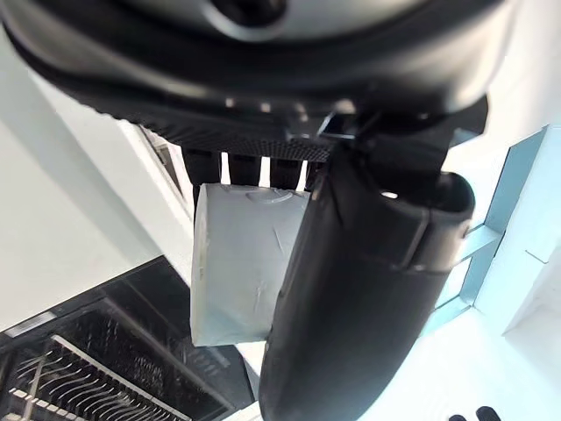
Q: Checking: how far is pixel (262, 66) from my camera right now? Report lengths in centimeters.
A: 4.3
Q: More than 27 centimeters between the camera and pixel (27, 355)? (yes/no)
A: yes
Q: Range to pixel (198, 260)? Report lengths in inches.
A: 3.7
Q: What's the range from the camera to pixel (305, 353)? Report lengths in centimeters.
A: 6.6
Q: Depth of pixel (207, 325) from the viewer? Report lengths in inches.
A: 3.5
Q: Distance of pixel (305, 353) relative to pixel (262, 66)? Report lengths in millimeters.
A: 63
